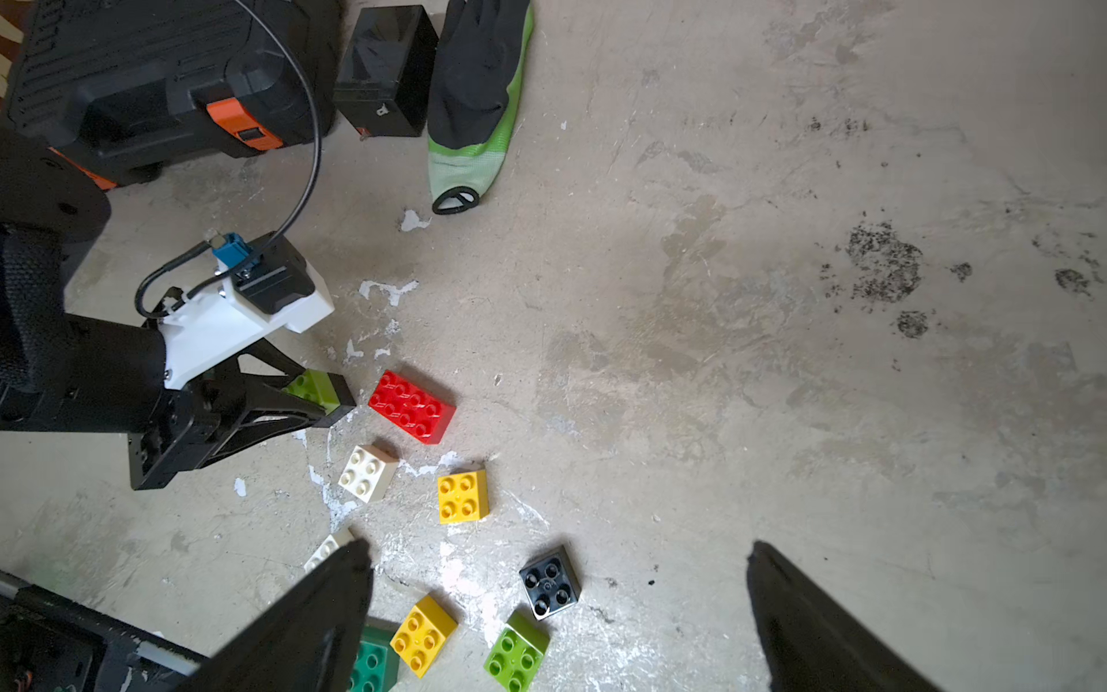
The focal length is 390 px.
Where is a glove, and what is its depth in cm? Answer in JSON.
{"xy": [486, 30], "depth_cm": 37.2}
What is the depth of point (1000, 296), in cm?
26.2
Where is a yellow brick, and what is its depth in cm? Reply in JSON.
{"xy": [428, 625], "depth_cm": 27.7}
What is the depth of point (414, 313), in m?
0.350
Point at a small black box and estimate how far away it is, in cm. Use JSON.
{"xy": [382, 87], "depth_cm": 34.7}
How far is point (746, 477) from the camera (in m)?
0.271
